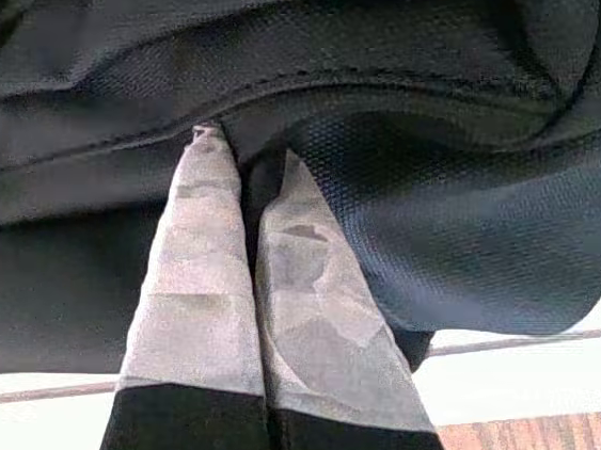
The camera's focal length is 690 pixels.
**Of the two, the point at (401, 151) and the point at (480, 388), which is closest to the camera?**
point at (401, 151)

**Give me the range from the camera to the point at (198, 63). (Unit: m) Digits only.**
0.144

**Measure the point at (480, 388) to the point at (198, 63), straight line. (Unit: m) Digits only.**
0.173

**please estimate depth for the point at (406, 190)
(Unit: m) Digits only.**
0.142

